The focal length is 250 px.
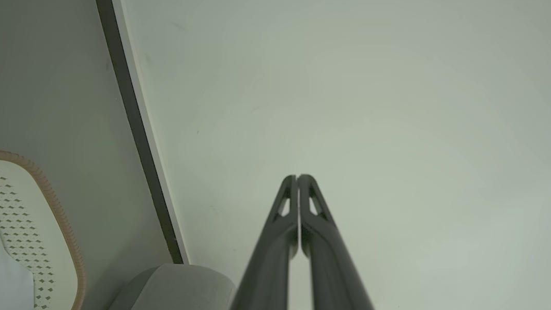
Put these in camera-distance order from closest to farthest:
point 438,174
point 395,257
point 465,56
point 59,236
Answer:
point 59,236
point 465,56
point 438,174
point 395,257

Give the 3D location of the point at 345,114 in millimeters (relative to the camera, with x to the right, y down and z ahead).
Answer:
(192, -112, 684)

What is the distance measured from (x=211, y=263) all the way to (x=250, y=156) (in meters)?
0.503

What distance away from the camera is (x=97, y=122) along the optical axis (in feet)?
2.106

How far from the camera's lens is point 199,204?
86.9 cm

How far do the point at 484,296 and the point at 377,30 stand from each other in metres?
1.136

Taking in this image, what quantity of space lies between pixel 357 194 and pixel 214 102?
1.677ft

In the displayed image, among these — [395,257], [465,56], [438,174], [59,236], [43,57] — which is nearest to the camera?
[59,236]

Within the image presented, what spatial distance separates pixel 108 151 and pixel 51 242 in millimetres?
326

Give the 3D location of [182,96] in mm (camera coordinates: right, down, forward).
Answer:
(-252, -159, 709)

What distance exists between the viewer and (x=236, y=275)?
3.313 ft

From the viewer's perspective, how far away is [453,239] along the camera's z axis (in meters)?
0.830

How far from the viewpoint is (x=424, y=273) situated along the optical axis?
91.0 cm

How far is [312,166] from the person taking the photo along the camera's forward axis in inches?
30.03

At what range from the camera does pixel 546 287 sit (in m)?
0.885

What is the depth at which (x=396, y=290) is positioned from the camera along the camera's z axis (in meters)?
0.963

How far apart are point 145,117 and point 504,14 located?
0.951 meters

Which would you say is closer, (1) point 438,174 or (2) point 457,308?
(1) point 438,174

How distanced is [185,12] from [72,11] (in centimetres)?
23.6

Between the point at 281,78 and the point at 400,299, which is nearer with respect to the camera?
the point at 281,78

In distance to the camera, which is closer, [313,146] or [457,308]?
[313,146]

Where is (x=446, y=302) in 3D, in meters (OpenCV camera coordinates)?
(0.719, 0.621, 0.969)

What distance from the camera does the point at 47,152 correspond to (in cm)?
51.0
